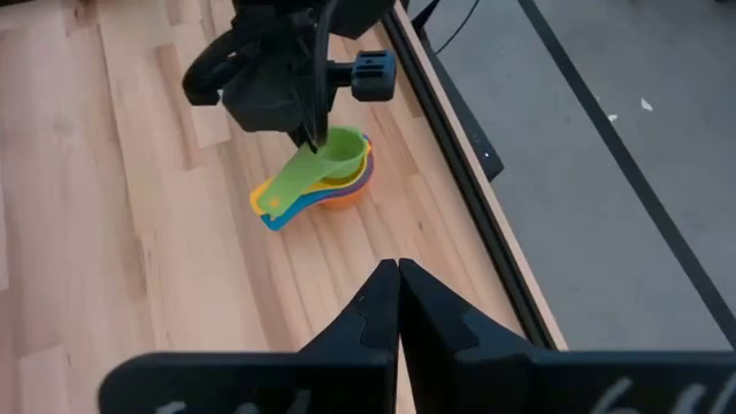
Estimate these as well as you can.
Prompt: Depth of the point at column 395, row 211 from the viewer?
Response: 46.1 cm

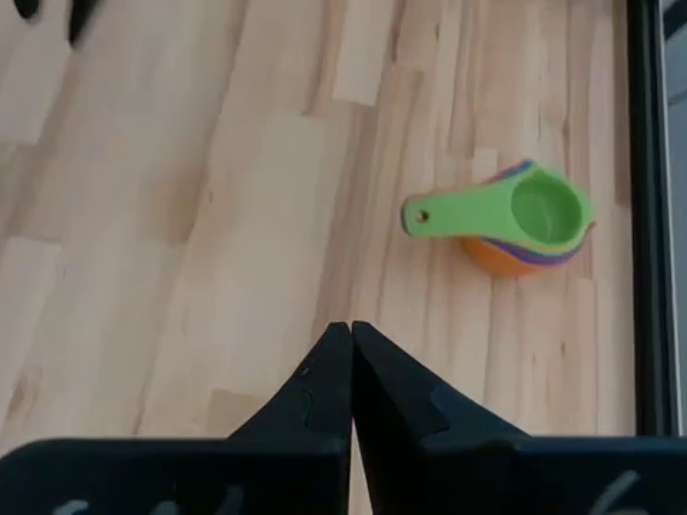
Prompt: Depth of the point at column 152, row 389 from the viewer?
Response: 33.0 cm

